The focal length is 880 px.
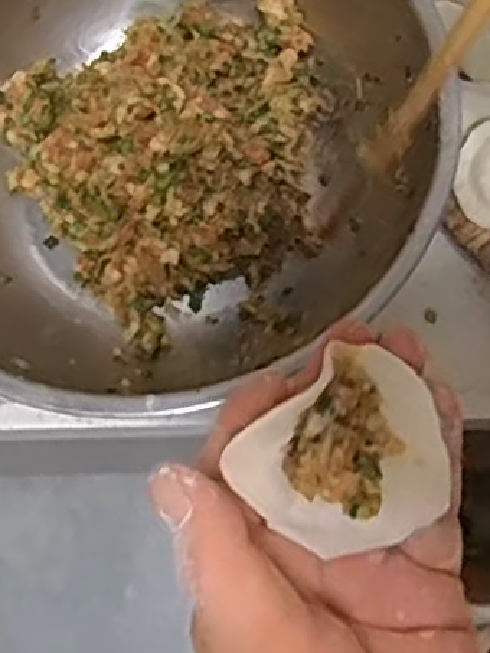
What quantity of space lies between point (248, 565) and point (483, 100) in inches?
12.32

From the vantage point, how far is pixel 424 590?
24.6cm

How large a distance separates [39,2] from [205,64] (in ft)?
0.32

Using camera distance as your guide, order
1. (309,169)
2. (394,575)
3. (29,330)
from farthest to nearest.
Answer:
1. (309,169)
2. (29,330)
3. (394,575)

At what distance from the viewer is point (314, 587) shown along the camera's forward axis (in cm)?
24.7

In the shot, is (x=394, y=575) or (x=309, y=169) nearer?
(x=394, y=575)

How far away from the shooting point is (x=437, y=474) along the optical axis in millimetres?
246

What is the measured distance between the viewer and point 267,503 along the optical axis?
250 mm

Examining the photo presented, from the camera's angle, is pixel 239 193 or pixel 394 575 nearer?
pixel 394 575

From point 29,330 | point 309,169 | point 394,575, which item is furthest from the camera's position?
point 309,169

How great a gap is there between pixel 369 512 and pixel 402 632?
30 mm

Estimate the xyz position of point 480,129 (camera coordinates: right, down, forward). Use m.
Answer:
(0.121, -0.101, 0.437)

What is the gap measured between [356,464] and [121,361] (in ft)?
0.68

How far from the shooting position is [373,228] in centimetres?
42.2

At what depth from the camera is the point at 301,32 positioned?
45.4cm

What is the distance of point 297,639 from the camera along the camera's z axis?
21.1 centimetres

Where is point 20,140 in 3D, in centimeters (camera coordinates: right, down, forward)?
(-11.9, -9.9, 46.2)

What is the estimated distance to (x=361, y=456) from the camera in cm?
24.4

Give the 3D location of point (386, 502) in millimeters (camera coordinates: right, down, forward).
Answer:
(39, 47, 249)

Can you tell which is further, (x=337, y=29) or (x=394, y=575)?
(x=337, y=29)

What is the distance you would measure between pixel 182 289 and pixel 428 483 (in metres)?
0.22

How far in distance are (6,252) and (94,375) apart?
85 millimetres

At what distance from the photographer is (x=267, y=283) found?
452 mm
